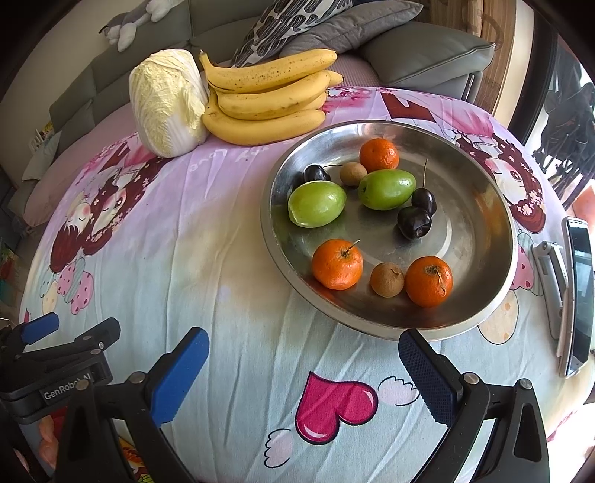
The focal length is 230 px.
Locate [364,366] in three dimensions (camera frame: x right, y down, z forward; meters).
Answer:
(0.043, 0.071, 0.140)

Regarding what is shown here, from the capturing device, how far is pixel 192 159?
0.273 metres

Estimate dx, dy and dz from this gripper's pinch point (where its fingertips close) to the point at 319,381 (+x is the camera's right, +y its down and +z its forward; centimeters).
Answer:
(1.1, 4.4, 0.9)

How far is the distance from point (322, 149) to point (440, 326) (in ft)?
0.663

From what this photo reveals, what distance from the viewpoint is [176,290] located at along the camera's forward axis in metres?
0.186

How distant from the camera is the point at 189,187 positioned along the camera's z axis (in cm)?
24.7

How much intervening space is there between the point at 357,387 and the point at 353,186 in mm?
182

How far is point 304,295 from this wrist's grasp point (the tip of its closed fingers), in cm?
2.0

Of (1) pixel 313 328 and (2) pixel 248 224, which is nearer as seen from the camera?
(1) pixel 313 328

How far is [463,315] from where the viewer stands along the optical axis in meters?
0.127

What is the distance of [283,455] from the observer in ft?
0.377

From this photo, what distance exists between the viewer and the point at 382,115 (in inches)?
10.99

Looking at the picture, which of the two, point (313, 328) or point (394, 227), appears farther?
point (394, 227)

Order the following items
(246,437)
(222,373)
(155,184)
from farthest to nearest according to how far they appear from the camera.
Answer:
1. (155,184)
2. (222,373)
3. (246,437)

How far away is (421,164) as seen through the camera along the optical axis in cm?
21.9

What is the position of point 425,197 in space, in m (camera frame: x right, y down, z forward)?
(0.109, -0.057, 0.175)

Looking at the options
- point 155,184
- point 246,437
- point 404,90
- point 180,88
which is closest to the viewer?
point 246,437

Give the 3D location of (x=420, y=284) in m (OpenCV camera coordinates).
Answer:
(0.082, 0.015, 0.142)

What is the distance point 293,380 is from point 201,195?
215 mm

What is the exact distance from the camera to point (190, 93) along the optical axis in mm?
193

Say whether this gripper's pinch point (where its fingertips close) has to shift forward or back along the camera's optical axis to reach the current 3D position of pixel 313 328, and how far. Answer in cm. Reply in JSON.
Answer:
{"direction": "forward", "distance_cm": 2.8}

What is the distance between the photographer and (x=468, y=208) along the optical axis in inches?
7.38

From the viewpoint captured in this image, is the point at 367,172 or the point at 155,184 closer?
the point at 367,172

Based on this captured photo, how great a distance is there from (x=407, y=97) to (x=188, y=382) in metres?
0.495

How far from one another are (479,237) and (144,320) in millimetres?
332

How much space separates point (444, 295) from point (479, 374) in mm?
74

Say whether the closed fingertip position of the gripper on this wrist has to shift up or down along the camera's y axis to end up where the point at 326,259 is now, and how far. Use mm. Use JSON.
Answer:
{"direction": "up", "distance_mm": 38}
